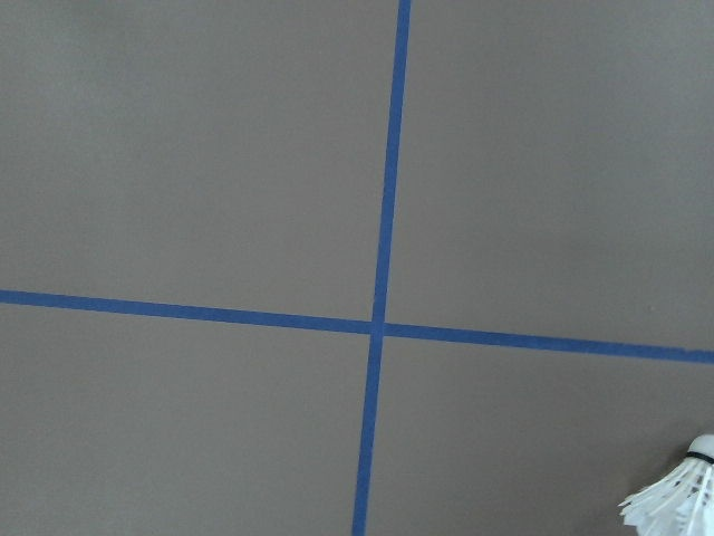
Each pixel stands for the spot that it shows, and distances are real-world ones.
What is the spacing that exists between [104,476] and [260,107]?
31.6 centimetres

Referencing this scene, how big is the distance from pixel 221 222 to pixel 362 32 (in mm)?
199

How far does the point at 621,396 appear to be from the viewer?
40.7 cm

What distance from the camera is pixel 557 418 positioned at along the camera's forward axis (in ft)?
1.331

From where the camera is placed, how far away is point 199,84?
0.440 metres

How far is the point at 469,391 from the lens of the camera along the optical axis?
1.339ft

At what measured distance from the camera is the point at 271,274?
0.420 m

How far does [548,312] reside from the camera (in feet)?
1.363

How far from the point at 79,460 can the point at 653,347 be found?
0.452 metres

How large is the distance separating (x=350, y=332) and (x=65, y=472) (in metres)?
0.243

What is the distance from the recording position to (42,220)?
0.426 metres

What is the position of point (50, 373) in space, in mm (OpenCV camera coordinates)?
(-239, 75, 410)

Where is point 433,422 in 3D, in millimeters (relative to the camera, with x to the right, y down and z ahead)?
(59, 112, 405)

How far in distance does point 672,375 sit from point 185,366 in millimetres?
380

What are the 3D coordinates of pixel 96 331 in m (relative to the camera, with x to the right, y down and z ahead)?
(-0.205, 0.042, 0.415)

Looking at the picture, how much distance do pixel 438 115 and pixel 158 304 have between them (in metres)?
0.274

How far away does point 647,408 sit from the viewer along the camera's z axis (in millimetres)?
406

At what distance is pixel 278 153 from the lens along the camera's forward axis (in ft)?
1.418
